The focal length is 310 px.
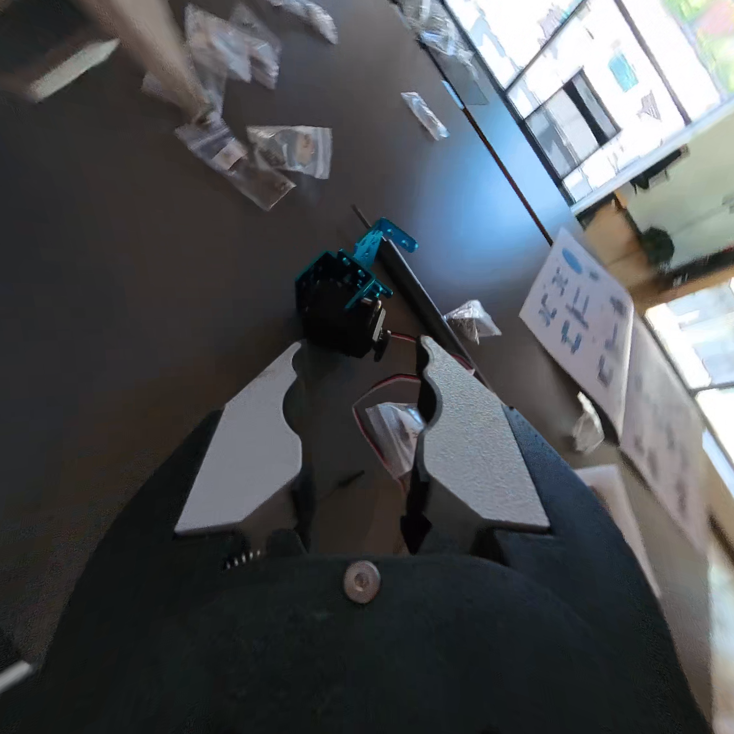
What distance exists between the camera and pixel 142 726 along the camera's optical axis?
37 mm

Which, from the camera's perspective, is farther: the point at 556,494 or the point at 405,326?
the point at 405,326

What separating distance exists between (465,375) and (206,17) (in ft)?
1.077

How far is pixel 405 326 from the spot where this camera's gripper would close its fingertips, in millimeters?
94

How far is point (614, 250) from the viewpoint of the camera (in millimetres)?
4261

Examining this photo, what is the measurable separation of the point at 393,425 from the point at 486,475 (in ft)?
0.362

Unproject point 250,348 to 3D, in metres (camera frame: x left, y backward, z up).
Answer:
(0.064, -0.170, 0.010)

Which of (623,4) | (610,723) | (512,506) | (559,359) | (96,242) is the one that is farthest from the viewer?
(623,4)

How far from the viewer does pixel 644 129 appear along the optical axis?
7.821ft

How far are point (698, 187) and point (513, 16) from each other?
3.210m

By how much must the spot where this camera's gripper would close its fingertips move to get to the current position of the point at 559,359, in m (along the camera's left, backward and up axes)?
(-0.221, -0.198, -0.005)

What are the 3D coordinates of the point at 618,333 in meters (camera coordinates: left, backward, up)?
(-0.362, -0.443, 0.048)

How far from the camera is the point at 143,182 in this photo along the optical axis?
167mm

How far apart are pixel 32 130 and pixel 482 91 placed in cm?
59.9

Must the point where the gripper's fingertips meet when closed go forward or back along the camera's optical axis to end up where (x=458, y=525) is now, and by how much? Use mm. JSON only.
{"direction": "back", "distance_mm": 87}

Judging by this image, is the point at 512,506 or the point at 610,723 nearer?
the point at 610,723

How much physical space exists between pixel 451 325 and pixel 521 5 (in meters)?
3.744

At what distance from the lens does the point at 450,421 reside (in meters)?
0.087

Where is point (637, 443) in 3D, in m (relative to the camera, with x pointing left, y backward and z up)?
(-0.346, -0.394, -0.098)

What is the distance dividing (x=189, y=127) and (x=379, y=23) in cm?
35.6

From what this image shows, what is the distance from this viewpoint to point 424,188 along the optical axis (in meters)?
0.316

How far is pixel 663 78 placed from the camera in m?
2.212

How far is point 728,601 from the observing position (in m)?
2.891

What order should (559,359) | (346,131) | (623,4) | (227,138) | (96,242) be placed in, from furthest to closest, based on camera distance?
(623,4)
(559,359)
(346,131)
(227,138)
(96,242)

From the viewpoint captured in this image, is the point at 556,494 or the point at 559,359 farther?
the point at 559,359

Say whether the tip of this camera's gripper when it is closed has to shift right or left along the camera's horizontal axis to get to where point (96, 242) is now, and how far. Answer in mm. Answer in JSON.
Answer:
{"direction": "left", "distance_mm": 127}

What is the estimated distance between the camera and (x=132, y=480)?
5.00 inches
